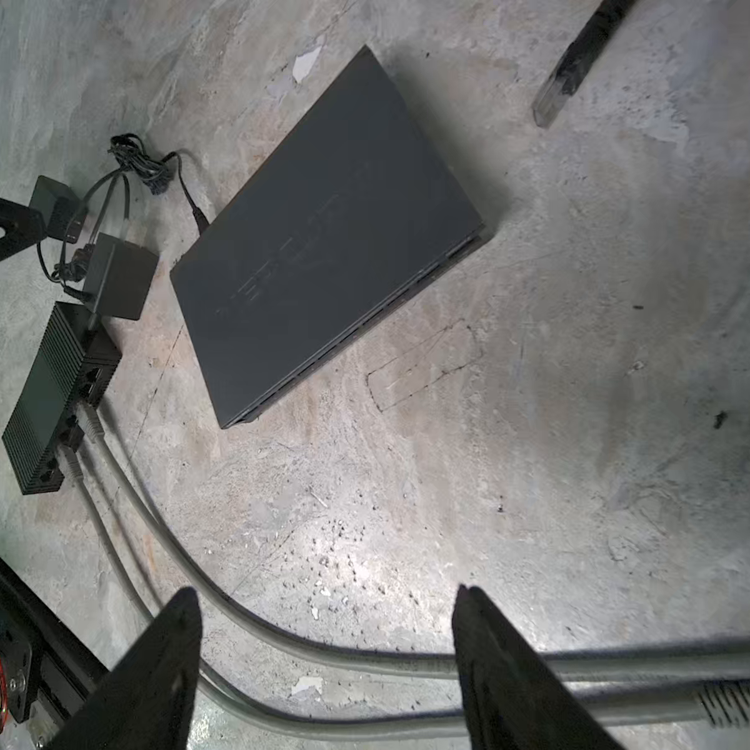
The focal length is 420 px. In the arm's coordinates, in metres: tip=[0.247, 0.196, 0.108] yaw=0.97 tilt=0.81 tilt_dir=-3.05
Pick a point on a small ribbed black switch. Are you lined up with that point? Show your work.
Small ribbed black switch: at (59, 402)
Where the gripper would land, going straight down: (455, 521)
Error right in the picture ≈ -0.296 m
Error up in the picture ≈ 0.054 m
Picture right, in the arm's axes = (cos(yaw), sin(yaw)) = (cos(0.97), sin(0.97)) = (0.565, 0.825)
Picture up, in the arm's axes = (-sin(yaw), cos(yaw)) = (-0.825, 0.565)
Move = error right · picture right + error up · picture up = -0.296 · (0.565, 0.825) + 0.054 · (-0.825, 0.565) = (-0.212, -0.214) m
Goal = tip + move = (0.247, 0.196) + (-0.212, -0.214) = (0.035, -0.018) m
Distance to move = √((-0.212)² + (-0.214)²) = 0.301 m
Lined up (within 0.02 m)? 0.301 ≥ 0.02, so no
